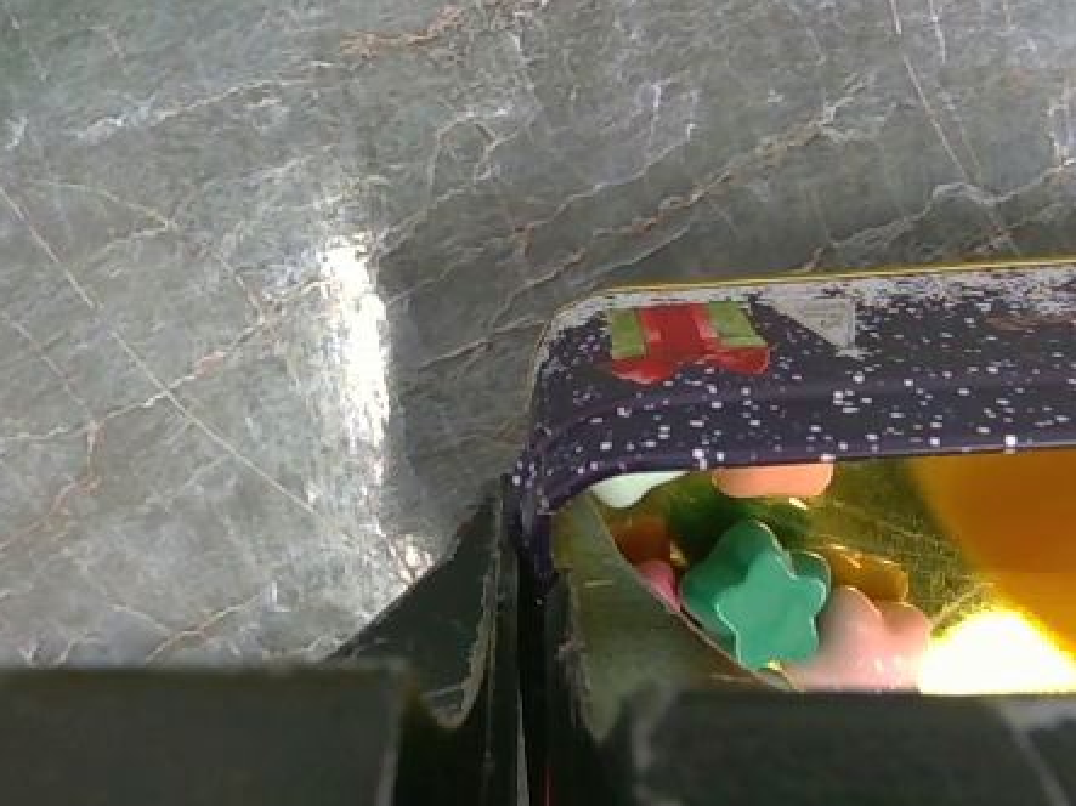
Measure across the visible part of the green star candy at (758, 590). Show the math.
Actual size ≈ 2.4 cm
Endpoints: (713, 548), (817, 646)
Size in pixels = √((817 - 713)² + (646 - 548)²) = 143 px
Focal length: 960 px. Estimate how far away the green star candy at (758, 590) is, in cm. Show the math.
Distance = focal length × actual size / size in pixels = 960 × 2.4 / 143 = 16.1 cm
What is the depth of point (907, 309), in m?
0.12
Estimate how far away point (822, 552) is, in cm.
16.6
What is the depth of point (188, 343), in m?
0.17
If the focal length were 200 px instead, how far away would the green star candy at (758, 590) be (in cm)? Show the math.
Distance = focal length × actual size / size in pixels = 200 × 2.4 / 143 = 3.4 cm
